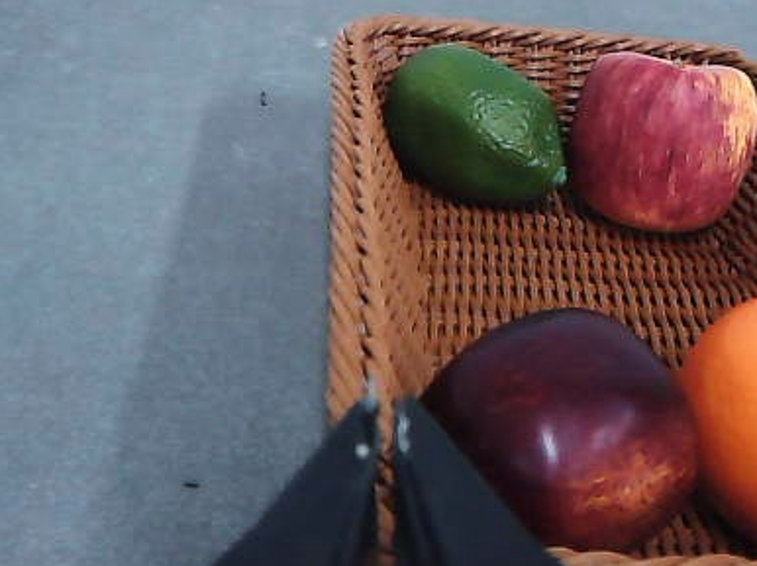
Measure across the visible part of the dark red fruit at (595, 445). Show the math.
Real size ~ 5.7 cm
Opposite edges: (499, 330), (662, 526)
Size in the image = sqrt((662 - 499)**2 + (526 - 330)**2) = 255 px
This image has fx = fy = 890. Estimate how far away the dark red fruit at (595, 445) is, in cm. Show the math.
Distance from the camera = focal length * real size / size in the image = 890 * 5.7 / 255 = 19.9 cm
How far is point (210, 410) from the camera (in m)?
0.279
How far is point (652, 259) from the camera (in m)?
0.358
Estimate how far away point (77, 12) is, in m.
0.533
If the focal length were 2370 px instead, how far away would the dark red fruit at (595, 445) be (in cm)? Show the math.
Distance from the camera = focal length * real size / size in the image = 2370 * 5.7 / 255 = 53.0 cm
